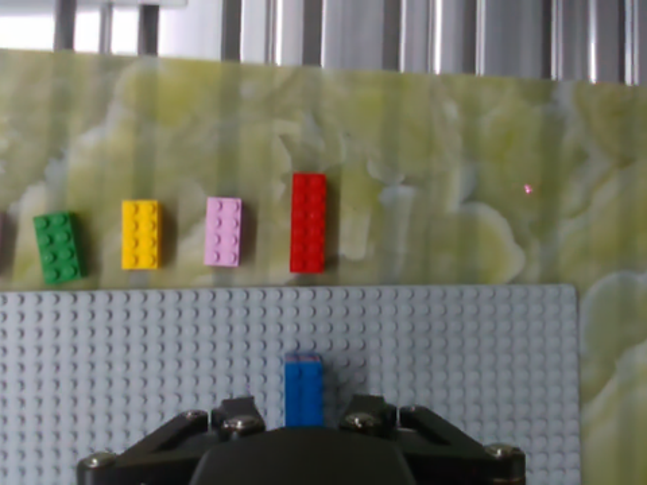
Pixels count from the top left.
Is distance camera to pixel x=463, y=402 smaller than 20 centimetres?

nope

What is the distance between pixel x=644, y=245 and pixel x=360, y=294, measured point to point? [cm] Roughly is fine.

My estimate is 14 centimetres.

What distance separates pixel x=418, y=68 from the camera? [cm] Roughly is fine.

It's roughly 30 centimetres from the lens.

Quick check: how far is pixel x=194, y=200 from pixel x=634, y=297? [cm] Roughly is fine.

About 22 centimetres.

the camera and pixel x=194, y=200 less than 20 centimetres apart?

nope

